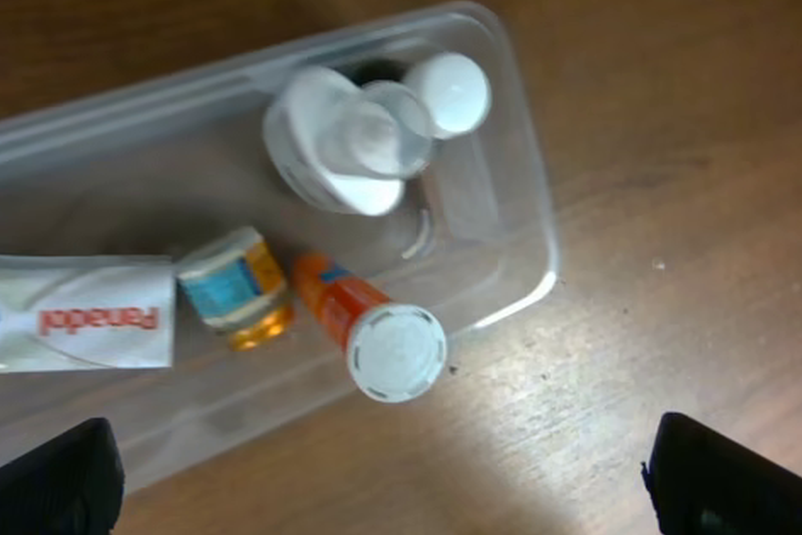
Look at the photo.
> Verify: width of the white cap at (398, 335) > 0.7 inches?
yes
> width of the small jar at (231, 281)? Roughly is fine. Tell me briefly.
In reality, the small jar at (231, 281) is 2 inches wide.
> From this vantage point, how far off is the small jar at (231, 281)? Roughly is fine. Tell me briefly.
The camera is separated from the small jar at (231, 281) by 10 inches.
